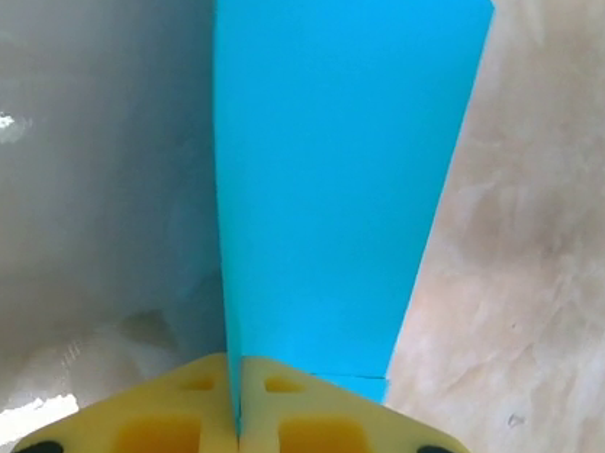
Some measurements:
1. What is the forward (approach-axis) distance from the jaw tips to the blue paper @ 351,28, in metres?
About 0.063 metres.
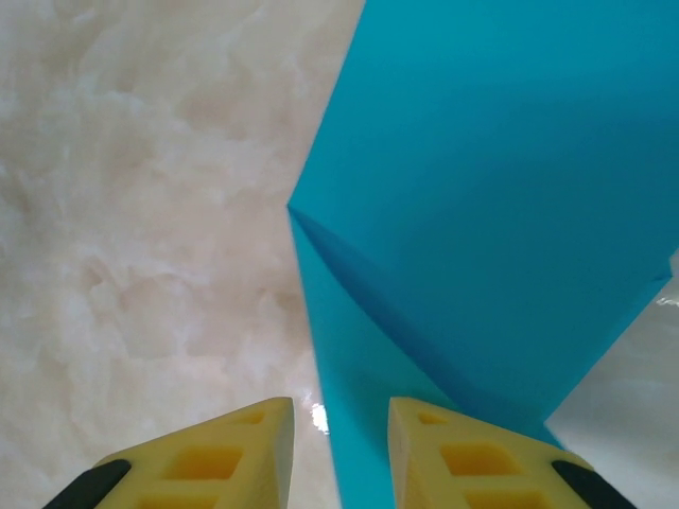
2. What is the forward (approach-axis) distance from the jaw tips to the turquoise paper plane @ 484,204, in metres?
About 0.036 metres.
